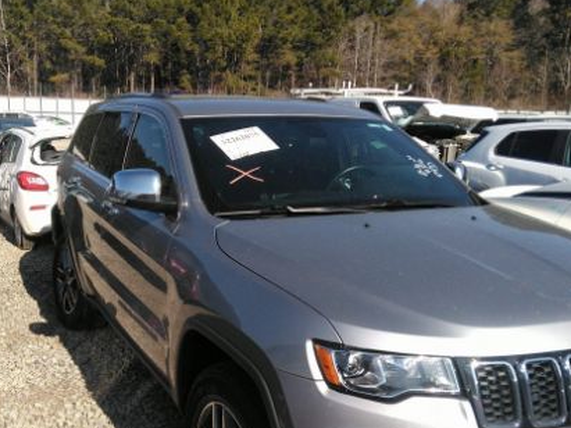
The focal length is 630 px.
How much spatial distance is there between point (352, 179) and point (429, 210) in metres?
0.44

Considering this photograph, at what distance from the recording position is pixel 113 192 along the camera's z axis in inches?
123

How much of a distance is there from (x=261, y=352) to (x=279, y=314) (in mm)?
138

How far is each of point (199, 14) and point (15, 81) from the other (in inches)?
856

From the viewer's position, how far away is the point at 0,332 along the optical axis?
16.2ft

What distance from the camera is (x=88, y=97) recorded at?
5780 cm

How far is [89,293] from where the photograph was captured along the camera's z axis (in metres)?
4.32

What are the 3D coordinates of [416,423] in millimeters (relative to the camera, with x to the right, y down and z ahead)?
(377, 607, 1817)

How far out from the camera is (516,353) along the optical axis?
192cm

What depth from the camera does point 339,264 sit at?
7.47 feet

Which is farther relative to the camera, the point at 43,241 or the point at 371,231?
the point at 43,241

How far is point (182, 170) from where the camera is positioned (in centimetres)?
305

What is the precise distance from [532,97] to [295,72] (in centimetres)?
2394

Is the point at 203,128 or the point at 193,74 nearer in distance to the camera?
the point at 203,128

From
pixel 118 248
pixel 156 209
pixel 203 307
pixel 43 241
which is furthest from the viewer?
pixel 43 241

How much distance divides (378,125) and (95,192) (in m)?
1.88

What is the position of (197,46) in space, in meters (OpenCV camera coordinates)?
(-8.02, -15.16, 57.73)

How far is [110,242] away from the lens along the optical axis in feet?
12.2

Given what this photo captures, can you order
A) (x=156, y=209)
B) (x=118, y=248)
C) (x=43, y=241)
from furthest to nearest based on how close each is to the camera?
(x=43, y=241) > (x=118, y=248) > (x=156, y=209)

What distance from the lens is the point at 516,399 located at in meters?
1.90

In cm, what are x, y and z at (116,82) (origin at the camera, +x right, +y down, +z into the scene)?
(-1676, -1293, 6175)

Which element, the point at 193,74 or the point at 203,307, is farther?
the point at 193,74

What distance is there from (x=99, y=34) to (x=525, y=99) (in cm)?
4212
